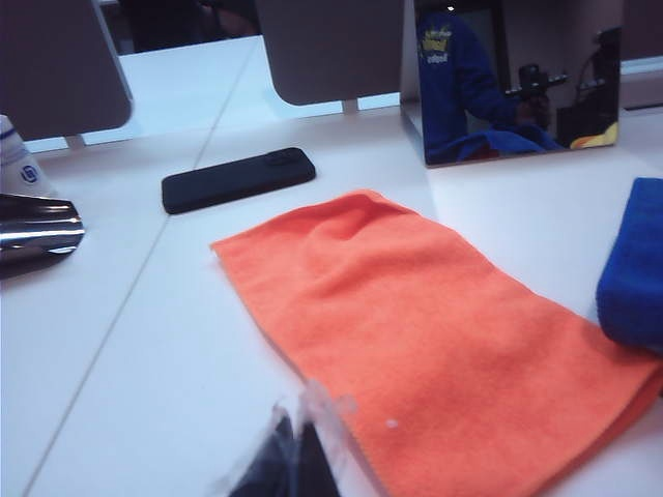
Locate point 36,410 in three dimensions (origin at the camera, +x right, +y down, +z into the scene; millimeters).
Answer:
(-182, 97, 283)

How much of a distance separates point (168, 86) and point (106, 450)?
82.9 centimetres

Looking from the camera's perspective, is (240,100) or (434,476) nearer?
(434,476)

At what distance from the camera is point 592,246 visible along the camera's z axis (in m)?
0.349

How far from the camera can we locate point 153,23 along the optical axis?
9.654ft

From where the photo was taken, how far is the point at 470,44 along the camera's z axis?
456mm

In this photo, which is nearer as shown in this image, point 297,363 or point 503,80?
point 297,363

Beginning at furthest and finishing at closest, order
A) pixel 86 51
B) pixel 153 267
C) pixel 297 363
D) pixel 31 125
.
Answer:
pixel 31 125, pixel 86 51, pixel 153 267, pixel 297 363

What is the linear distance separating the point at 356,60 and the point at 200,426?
0.516 m

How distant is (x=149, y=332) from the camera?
1.081ft

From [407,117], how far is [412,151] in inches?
4.51

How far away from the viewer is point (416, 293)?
30.5 cm

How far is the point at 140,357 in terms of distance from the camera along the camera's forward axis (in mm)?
310

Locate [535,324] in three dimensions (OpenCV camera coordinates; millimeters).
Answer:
(112, 43, 271)

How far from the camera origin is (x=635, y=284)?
0.234 m

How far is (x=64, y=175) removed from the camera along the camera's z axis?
0.604 m

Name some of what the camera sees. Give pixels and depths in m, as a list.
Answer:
- black phone [239, 179]: 0.502 m
- orange cloth [435, 331]: 0.271 m

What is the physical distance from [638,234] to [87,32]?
0.640 metres
